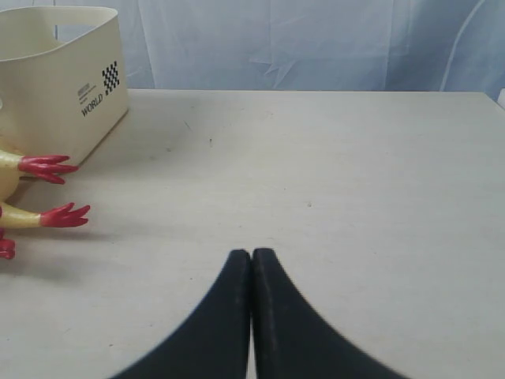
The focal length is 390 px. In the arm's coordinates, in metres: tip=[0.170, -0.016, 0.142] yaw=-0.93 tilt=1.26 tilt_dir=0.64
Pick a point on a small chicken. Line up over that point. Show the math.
Small chicken: at (14, 163)
Going straight down, the gripper lands: below the picture
Offset right in the picture ~ -0.206 m
Offset up in the picture ~ 0.202 m
Picture right, in the arm's axes = (cos(yaw), sin(yaw)) = (cos(-0.93), sin(-0.93)) = (0.598, -0.802)
Picture up, in the arm's axes = (-sin(yaw), cos(yaw)) = (0.802, 0.598)
Move = offset right * picture right + offset up * picture up = -0.206 * (0.598, -0.802) + 0.202 * (0.802, 0.598) = (0.039, 0.286) m
Target = tip + move = (0.170, -0.016) + (0.039, 0.286) = (0.209, 0.270) m
Length of the move = sqrt(0.039**2 + 0.286**2) = 0.289 m
Lined up before the move (within 0.02 m)? 0.289 >= 0.02, so no
